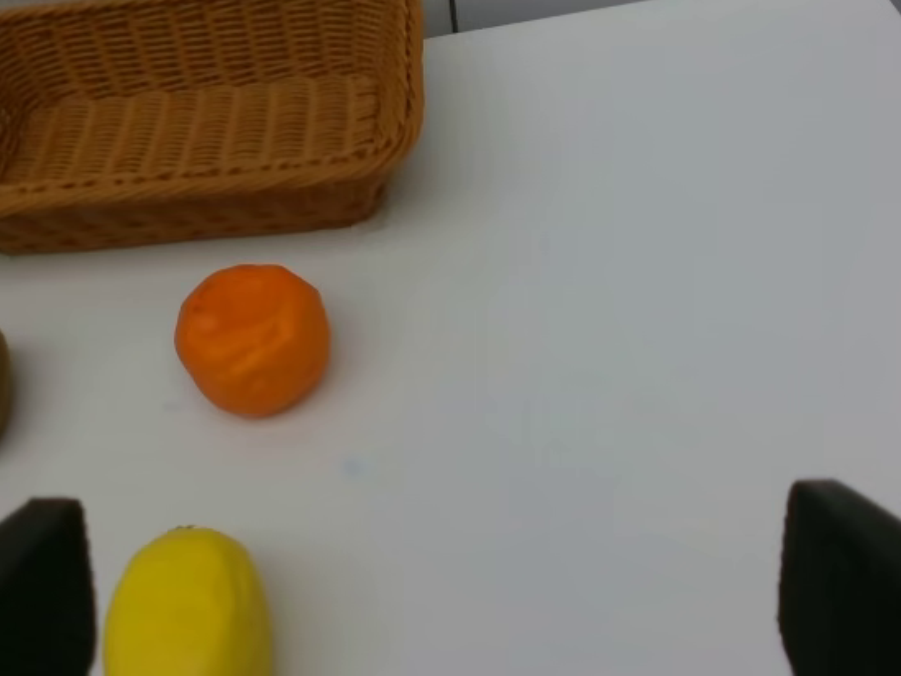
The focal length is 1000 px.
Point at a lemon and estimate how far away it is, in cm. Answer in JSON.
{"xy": [186, 611], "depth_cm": 34.9}
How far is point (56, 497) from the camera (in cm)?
45.1
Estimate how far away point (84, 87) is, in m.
0.66
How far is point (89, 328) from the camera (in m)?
0.53
